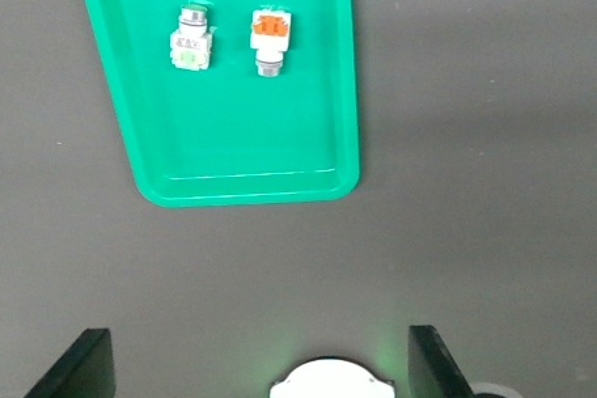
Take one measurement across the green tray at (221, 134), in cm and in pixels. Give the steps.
Physical size ≈ 26.6 cm
Opposite edges: (101, 54), (353, 36)
Apparent size = √((353 − 101)² + (54 − 36)²) = 253 px
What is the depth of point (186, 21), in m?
0.517
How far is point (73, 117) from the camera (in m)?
0.606
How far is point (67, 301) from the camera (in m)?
0.752
